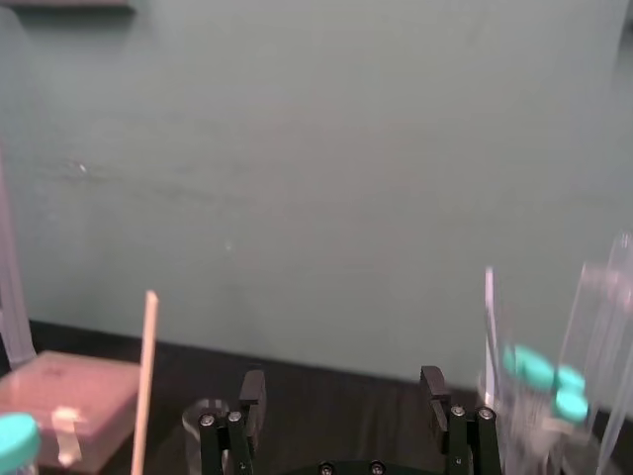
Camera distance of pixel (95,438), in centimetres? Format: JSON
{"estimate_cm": 32}
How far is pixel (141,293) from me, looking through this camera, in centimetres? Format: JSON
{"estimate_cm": 86}
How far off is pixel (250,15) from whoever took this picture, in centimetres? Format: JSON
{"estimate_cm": 67}
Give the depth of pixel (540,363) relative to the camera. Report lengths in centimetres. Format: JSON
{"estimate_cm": 32}
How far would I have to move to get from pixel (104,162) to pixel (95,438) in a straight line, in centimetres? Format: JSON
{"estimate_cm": 63}
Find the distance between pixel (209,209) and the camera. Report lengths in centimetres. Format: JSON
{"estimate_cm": 78}
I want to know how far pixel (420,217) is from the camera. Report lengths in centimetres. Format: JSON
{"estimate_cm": 71}
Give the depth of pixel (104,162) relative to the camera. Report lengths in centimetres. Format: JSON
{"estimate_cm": 79}
